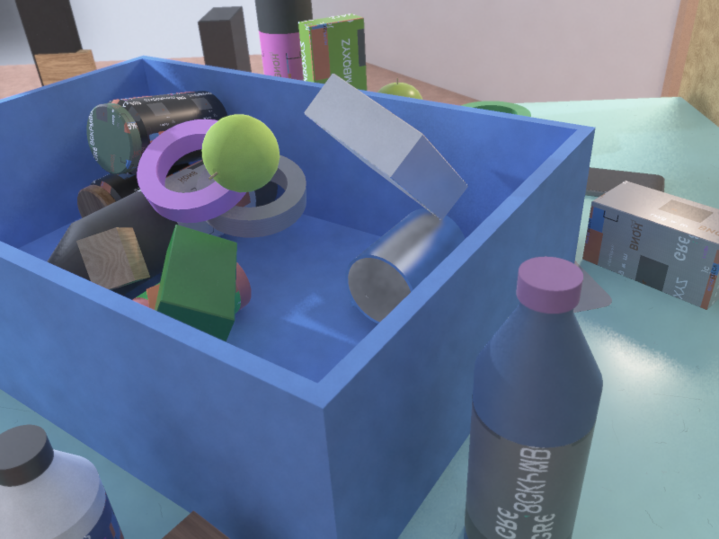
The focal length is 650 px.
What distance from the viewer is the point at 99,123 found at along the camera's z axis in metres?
0.696

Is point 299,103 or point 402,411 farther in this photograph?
point 299,103

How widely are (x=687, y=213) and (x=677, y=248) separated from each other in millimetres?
44

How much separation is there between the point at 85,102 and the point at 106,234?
0.992 feet

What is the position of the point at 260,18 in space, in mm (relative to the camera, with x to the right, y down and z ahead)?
(-154, -389, 999)

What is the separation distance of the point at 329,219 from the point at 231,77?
206 millimetres

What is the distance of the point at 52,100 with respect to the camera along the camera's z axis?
76.2 centimetres

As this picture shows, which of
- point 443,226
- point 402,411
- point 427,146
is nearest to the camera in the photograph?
point 402,411

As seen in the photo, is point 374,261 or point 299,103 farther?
point 299,103

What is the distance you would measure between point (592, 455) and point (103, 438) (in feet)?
1.189

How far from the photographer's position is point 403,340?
0.348 metres

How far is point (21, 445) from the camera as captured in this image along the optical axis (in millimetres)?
332

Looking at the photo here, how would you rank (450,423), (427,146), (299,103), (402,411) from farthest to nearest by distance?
(299,103)
(427,146)
(450,423)
(402,411)

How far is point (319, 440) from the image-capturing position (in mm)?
308

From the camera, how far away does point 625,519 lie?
1.412 feet

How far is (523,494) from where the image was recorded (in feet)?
1.141

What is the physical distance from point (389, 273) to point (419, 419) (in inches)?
9.94

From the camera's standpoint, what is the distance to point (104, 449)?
0.489 metres

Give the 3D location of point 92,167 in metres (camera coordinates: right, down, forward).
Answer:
(-0.344, -0.131, 0.830)

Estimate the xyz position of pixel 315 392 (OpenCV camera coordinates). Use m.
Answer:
(-0.020, 0.058, 0.303)

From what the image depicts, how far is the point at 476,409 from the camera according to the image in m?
0.348

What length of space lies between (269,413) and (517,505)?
0.482 feet

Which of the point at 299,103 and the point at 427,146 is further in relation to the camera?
the point at 299,103
